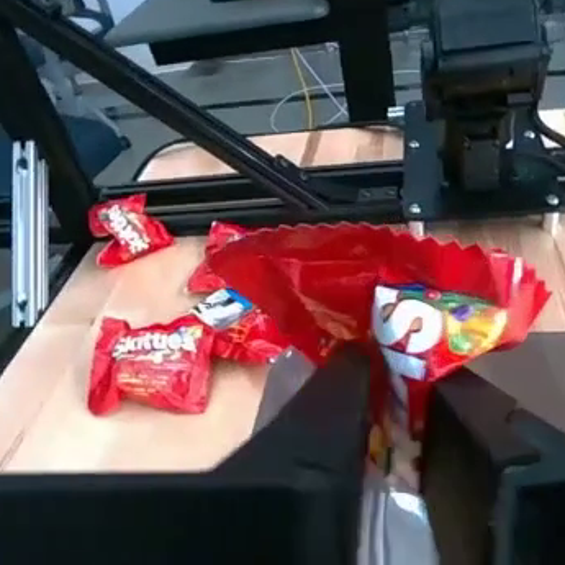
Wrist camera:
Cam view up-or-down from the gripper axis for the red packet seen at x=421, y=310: up
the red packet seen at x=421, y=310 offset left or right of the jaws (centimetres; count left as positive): -0.3
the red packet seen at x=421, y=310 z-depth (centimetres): 8.8
